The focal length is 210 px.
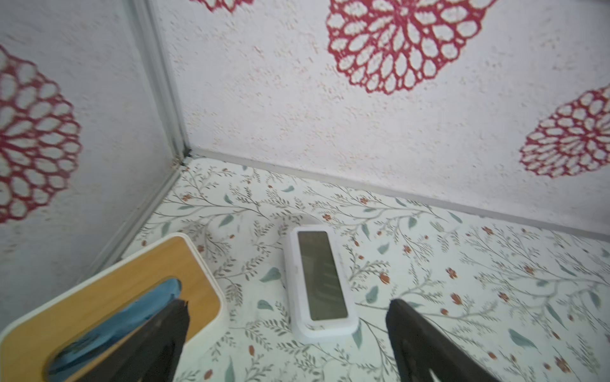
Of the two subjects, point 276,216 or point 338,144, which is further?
point 338,144

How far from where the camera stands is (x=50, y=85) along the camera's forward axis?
0.26 meters

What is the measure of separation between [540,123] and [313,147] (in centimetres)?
37.6

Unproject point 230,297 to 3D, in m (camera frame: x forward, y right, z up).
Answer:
(0.291, -0.087, -0.139)

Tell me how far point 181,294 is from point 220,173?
0.850 ft

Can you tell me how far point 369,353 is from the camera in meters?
0.26

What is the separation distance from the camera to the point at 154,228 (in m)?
0.35

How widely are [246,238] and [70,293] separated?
0.20m

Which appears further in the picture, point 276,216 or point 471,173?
point 471,173

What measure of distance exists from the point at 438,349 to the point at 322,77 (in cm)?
37.2

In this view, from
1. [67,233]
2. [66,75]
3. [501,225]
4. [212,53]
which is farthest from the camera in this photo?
[501,225]

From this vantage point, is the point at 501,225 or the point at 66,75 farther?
the point at 501,225

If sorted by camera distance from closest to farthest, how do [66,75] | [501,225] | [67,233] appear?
[66,75], [67,233], [501,225]

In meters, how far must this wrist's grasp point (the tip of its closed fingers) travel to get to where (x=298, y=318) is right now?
0.17

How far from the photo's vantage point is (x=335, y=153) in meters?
0.46

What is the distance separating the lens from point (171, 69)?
40.7 cm

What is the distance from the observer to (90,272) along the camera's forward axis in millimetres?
341

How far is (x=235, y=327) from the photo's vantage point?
269 millimetres

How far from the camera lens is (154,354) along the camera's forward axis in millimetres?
72

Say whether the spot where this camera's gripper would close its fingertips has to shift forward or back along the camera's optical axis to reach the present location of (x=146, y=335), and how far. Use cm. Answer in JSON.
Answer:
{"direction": "back", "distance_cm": 2.4}

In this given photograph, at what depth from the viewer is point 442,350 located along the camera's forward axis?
6.4cm

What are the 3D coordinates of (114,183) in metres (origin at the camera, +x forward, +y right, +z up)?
(0.367, -0.308, 0.009)

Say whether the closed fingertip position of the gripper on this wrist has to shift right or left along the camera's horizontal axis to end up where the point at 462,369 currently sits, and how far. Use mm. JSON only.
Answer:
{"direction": "right", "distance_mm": 46}

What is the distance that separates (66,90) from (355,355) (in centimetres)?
48.0

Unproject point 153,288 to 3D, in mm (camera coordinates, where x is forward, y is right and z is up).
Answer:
(242, -158, -106)

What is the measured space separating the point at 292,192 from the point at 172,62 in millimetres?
320

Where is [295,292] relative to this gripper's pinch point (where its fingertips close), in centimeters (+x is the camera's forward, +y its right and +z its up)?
(16.3, 0.2, -6.6)
